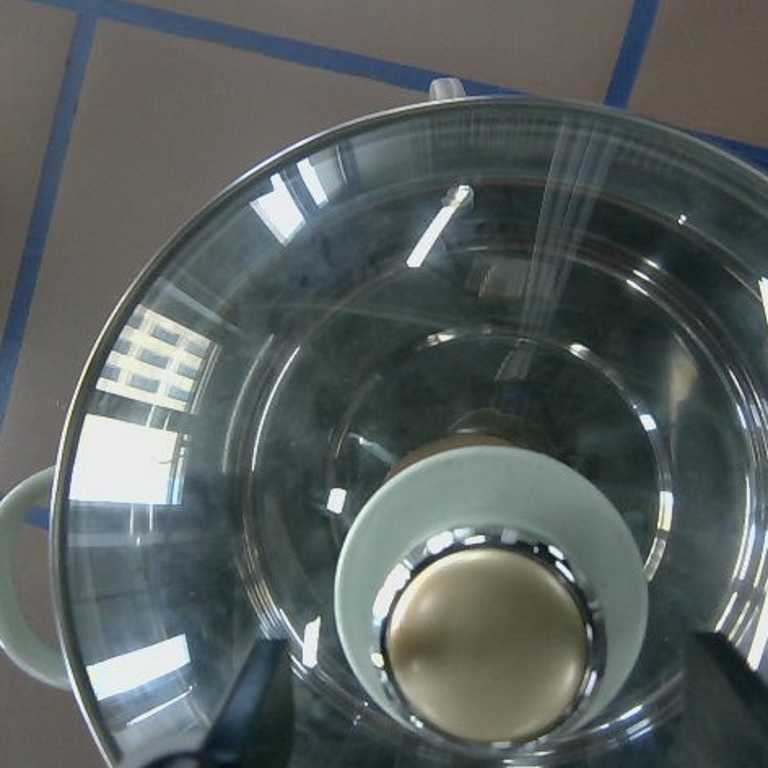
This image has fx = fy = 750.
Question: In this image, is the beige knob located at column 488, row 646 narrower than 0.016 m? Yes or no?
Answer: No.

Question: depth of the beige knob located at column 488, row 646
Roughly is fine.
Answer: That's 14 cm.

